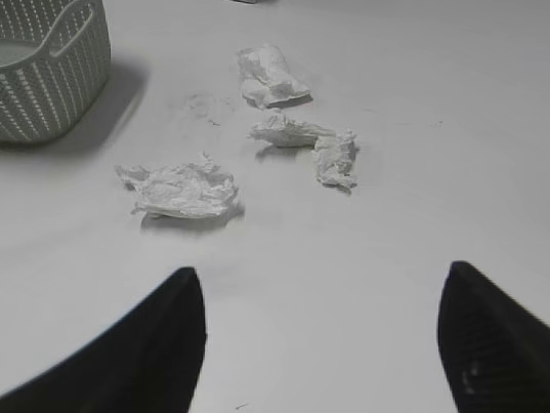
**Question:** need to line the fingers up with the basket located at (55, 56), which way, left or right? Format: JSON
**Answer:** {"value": "left"}

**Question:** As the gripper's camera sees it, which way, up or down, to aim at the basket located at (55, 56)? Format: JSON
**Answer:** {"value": "up"}

